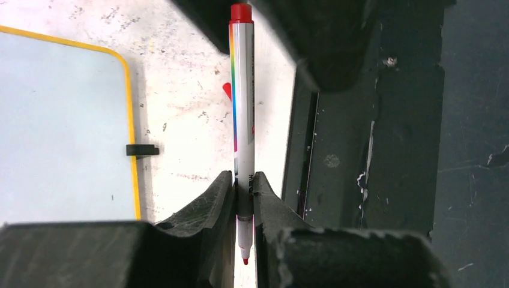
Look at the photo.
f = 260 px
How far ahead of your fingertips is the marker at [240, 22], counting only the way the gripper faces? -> 25 mm more.
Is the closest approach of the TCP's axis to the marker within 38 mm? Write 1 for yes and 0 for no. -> 0
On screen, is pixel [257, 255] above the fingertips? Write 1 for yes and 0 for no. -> 0.
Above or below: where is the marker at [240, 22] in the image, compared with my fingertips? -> In the image, the marker at [240, 22] is above the fingertips.
